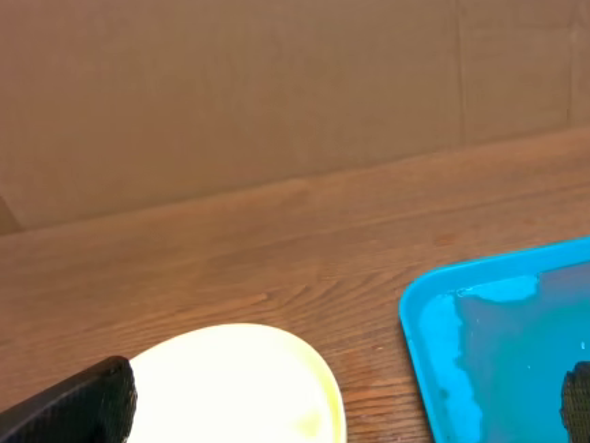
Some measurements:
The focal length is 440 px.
The distance from the camera to point column 334, row 214 is 20 in.
From the lens, point column 368, row 160 is about 24 in away.
When point column 237, row 120 and point column 521, row 190 are compared by camera distance, the farther is point column 237, row 120.
The segment joining point column 237, row 120 and point column 305, row 199 has a length of 6 in.
Relative to the camera, point column 266, row 439 sits at a depth of 11 in.
The distance between the lens and point column 305, row 199 is 22 in.
